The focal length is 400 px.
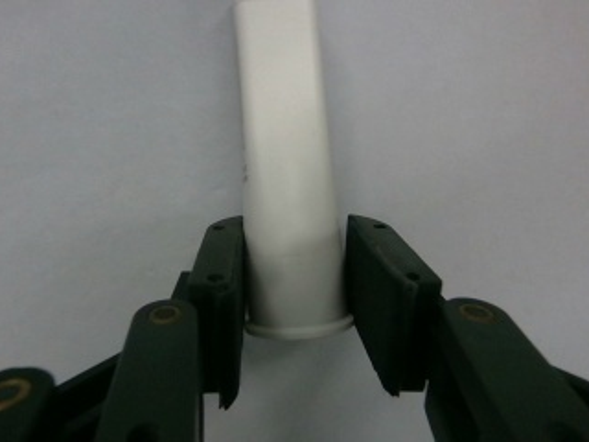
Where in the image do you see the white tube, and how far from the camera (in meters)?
(286, 174), 0.090 meters

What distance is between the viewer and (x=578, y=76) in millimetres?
128

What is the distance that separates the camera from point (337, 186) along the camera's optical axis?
4.54 inches

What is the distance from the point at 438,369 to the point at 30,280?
3.95 inches

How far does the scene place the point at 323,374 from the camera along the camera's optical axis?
0.114 m

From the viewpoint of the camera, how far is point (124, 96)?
105 millimetres

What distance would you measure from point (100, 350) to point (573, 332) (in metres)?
0.139

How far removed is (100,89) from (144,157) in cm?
2.2

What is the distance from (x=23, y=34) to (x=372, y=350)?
118 millimetres

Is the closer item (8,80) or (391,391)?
(391,391)

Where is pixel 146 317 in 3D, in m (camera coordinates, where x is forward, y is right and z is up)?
(0.063, -0.024, -0.016)

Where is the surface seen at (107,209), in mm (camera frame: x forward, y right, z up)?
(105, -51, 3)

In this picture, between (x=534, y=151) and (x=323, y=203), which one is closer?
(x=323, y=203)

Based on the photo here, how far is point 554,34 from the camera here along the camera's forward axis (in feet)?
0.415

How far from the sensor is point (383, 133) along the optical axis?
4.63 inches

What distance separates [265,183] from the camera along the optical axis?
0.092 meters

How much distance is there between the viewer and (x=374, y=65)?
0.117 meters
